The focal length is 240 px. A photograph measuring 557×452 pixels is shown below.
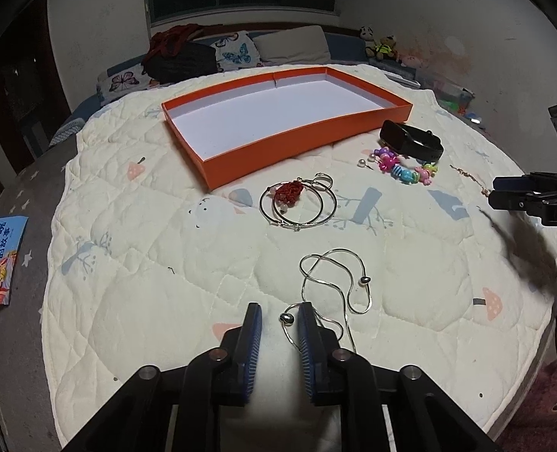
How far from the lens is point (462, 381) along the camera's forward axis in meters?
0.09

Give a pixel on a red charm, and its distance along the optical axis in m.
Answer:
(288, 192), 0.178 m

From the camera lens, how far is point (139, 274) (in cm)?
13.4

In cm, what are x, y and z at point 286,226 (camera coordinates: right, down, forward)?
(0.5, 0.0, 16.4)

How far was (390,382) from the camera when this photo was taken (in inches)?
2.28

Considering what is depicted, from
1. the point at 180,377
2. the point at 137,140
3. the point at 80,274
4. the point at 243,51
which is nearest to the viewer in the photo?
the point at 180,377

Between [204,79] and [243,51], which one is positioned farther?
[243,51]

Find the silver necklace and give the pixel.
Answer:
[334, 279]

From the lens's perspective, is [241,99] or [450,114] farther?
[450,114]

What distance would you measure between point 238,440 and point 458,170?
0.33 meters

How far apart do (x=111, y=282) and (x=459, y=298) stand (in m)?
0.24

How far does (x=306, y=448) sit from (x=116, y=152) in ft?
1.10

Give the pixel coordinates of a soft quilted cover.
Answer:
(147, 269)

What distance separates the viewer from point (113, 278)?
13.0cm

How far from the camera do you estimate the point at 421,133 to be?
24.5cm

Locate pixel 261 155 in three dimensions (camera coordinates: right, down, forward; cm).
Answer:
(-1.5, -6.0, 19.6)

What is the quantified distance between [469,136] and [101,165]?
22.88 inches

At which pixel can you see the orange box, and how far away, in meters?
(281,113), 0.279 meters

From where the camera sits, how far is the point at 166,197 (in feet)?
0.61

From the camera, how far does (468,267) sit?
138 mm

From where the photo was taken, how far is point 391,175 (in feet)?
0.67
